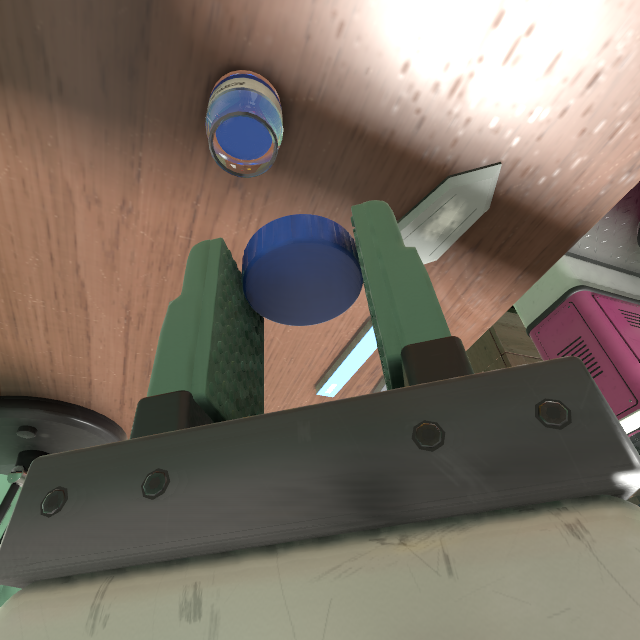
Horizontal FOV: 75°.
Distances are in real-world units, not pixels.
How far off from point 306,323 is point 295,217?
0.04 metres

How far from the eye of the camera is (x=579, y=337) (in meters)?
0.90

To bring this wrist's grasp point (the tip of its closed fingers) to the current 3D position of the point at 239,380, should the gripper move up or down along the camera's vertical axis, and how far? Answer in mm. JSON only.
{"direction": "down", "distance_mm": 31}

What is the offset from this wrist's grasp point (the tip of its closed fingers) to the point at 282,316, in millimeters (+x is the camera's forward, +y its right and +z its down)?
(3, -6, 15)

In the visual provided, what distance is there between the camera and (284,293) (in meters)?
0.12

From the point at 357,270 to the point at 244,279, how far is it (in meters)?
0.03

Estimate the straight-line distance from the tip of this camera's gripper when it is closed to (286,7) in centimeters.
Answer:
13.5

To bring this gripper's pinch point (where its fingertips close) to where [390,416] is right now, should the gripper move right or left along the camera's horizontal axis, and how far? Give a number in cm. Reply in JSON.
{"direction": "right", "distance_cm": 1.7}

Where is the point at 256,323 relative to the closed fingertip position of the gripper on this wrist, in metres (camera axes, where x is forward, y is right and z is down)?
(0.005, -0.015, 0.017)

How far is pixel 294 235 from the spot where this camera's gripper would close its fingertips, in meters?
0.02

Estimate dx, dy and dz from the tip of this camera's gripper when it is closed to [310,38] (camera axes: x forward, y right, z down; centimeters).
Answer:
(6.5, 0.1, -11.5)

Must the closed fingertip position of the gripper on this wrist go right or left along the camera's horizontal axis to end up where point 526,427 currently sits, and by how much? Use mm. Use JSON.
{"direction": "right", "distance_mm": 35}

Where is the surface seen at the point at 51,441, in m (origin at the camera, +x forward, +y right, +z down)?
(0.419, -0.269, 0.122)

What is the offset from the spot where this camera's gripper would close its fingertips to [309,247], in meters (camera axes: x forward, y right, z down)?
(-0.017, 0.003, -0.004)

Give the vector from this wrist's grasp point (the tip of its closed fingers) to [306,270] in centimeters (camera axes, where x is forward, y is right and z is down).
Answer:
(-1.1, 0.2, 0.2)

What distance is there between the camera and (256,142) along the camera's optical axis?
0.21 meters

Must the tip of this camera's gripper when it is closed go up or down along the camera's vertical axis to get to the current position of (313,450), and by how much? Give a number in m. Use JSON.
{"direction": "down", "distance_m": 0.036}

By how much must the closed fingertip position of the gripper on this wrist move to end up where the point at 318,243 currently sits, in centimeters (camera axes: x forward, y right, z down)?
(-1.8, 0.5, -0.5)

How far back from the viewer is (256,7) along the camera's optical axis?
18.4 cm
